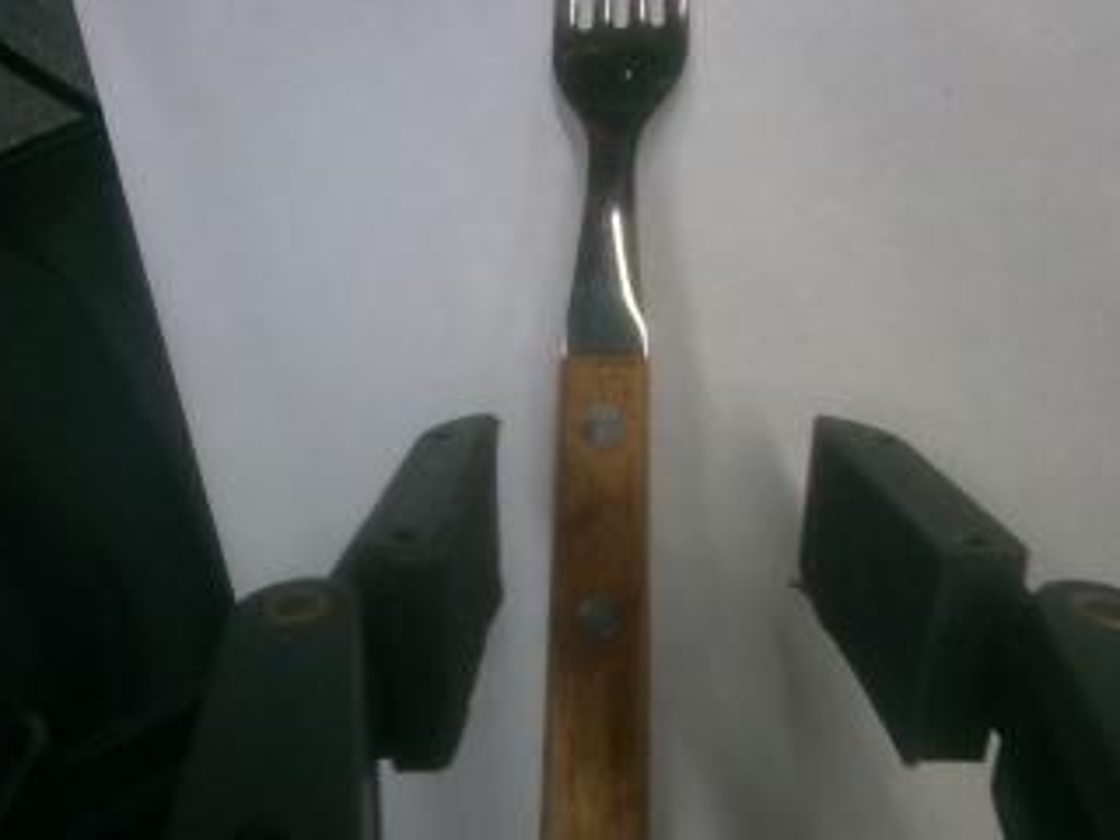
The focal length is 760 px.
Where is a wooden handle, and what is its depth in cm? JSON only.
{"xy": [596, 768], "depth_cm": 10.2}
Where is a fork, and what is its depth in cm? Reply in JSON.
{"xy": [617, 57], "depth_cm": 13.3}
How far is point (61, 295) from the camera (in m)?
0.20
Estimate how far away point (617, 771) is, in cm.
10.2
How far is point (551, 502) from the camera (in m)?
0.12
